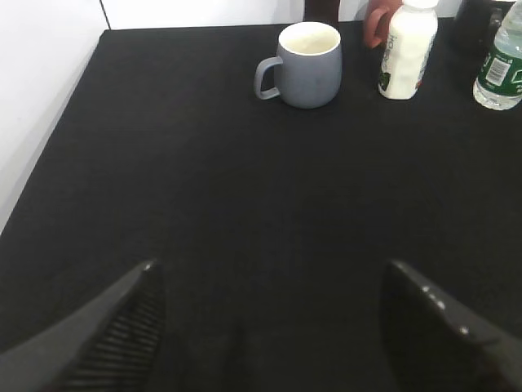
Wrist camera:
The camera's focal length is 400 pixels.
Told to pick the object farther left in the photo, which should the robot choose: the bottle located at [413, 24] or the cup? the cup
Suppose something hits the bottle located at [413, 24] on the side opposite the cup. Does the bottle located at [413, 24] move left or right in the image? left
